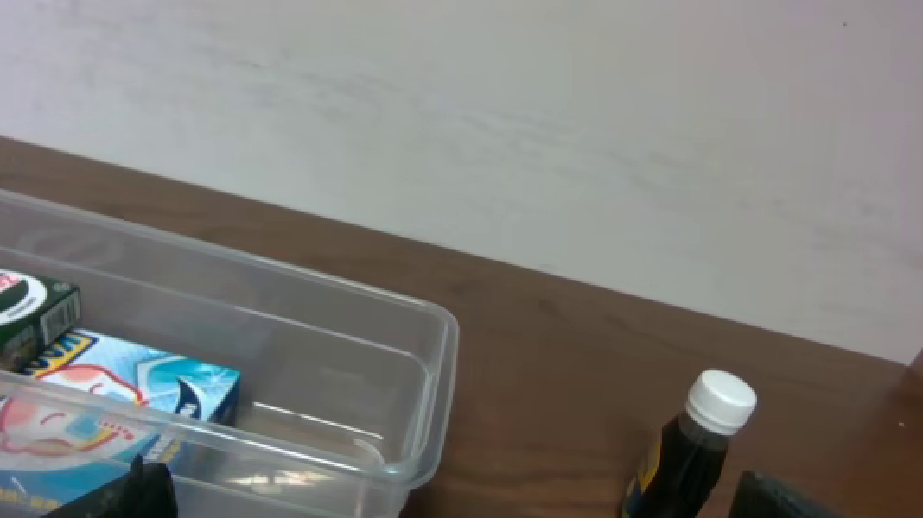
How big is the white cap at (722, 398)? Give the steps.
Actual size ≈ 3.2 cm
Endpoints: (703, 427), (737, 377)
Apparent size = √((737 − 703)² + (427 − 377)²) = 60 px
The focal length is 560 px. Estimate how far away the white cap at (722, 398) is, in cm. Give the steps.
Distance = focal length × actual size ÷ apparent size = 560 × 3.2 ÷ 60 = 29.9 cm
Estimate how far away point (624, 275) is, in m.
0.62
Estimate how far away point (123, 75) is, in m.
0.54
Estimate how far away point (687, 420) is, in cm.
29.1
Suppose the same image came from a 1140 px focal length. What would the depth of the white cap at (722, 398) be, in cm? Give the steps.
Distance = focal length × actual size ÷ apparent size = 1140 × 3.2 ÷ 60 = 60.8 cm
